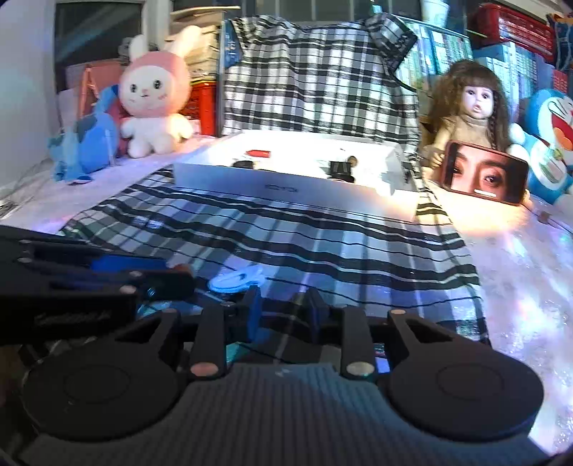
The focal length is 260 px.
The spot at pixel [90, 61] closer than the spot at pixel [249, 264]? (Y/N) N
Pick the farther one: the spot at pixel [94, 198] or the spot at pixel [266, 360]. The spot at pixel [94, 198]
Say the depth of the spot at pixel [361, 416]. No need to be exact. 0.04 metres
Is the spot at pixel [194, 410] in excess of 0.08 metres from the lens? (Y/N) N
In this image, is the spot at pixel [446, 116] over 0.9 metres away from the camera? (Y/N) N
